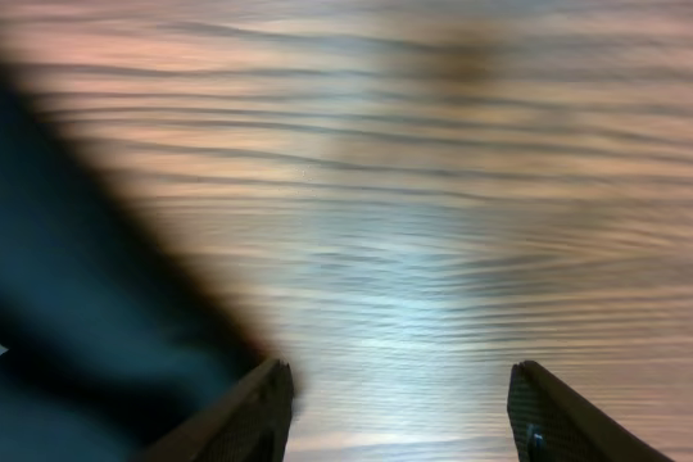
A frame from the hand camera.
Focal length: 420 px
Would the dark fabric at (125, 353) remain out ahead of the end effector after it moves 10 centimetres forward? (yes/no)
No.
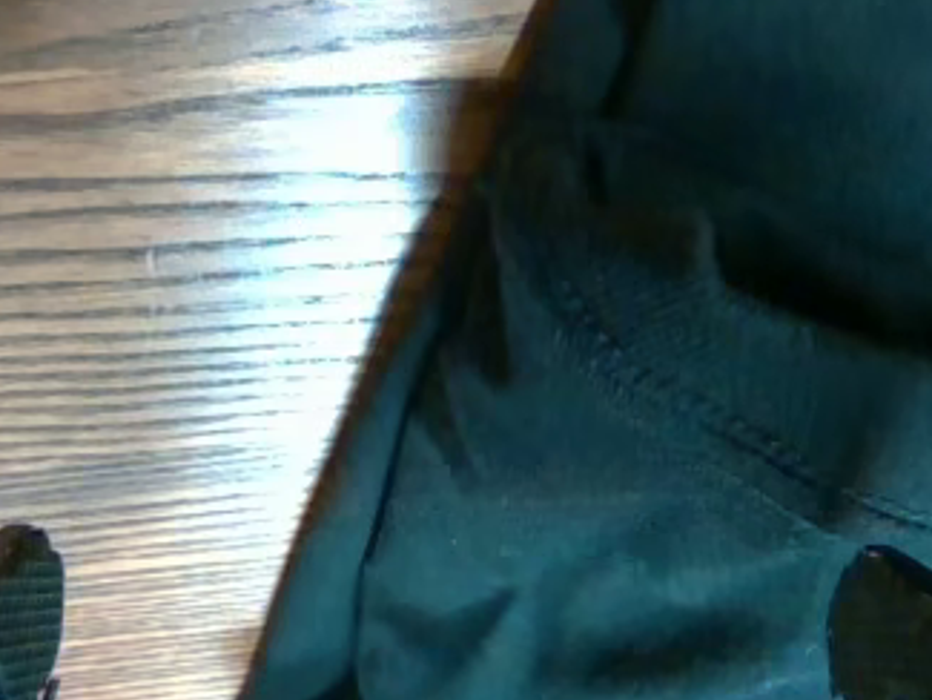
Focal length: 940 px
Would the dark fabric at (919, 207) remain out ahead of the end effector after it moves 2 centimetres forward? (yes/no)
Yes.
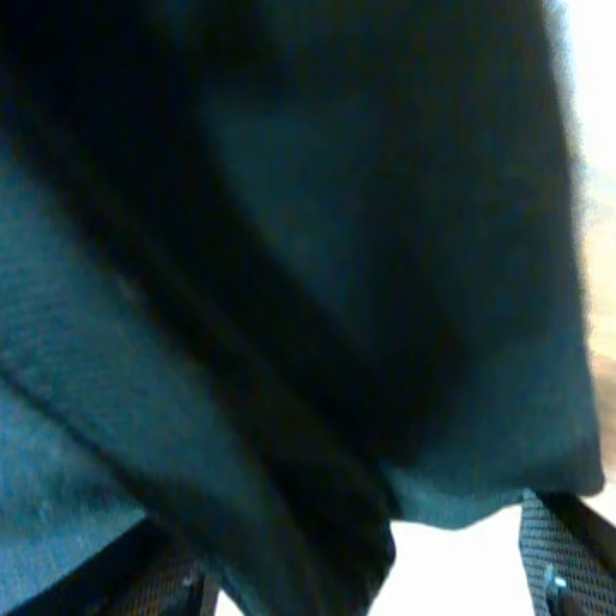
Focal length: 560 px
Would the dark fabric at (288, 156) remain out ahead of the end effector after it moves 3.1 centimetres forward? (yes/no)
No.
